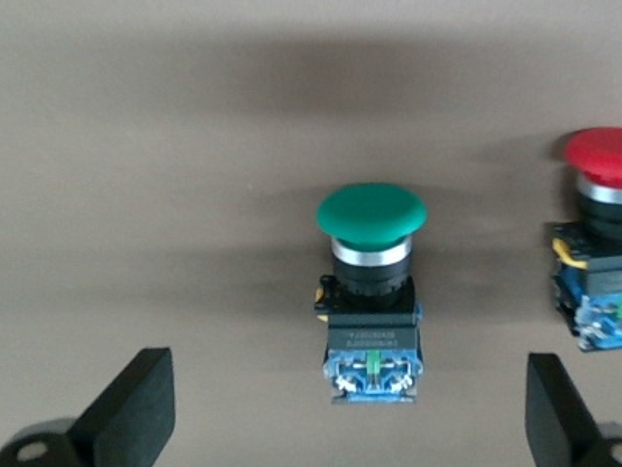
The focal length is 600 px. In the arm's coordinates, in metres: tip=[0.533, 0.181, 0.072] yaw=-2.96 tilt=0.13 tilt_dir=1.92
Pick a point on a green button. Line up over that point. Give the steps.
Green button: at (373, 294)
Going straight down, the gripper lands at: (360, 282)
Gap right in the picture ≈ 0.004 m
Gap up in the picture ≈ -0.006 m
Picture right, in the arm's axes = (cos(yaw), sin(yaw)) = (cos(-2.96), sin(-2.96)) = (-0.984, -0.181)
Picture up, in the arm's axes = (-sin(yaw), cos(yaw)) = (0.181, -0.984)
Move = gap right · picture right + gap up · picture up = 0.004 · (-0.984, -0.181) + (-0.006) · (0.181, -0.984) = (-0.005, 0.005) m
Target = tip + move = (0.533, 0.181) + (-0.005, 0.005) = (0.528, 0.186) m
Distance to move = √((-0.005)² + 0.005²) = 0.007 m
Lined up before moving (within 0.02 m)? 0.007 < 0.02, so yes
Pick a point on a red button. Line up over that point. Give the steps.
Red button: at (619, 240)
Going straight down, the gripper lands at: (360, 282)
Gap right in the picture ≈ 0.092 m
Gap up in the picture ≈ 0.013 m
Picture right, in the arm's axes = (cos(yaw), sin(yaw)) = (cos(-2.96), sin(-2.96)) = (-0.984, -0.181)
Picture up, in the arm's axes = (-sin(yaw), cos(yaw)) = (0.181, -0.984)
Move = gap right · picture right + gap up · picture up = 0.092 · (-0.984, -0.181) + 0.013 · (0.181, -0.984) = (-0.088, -0.029) m
Target = tip + move = (0.533, 0.181) + (-0.088, -0.029) = (0.445, 0.152) m
Distance to move = √((-0.088)² + (-0.029)²) = 0.093 m
Lined up before moving (within 0.02 m)? 0.093 ≥ 0.02, so no
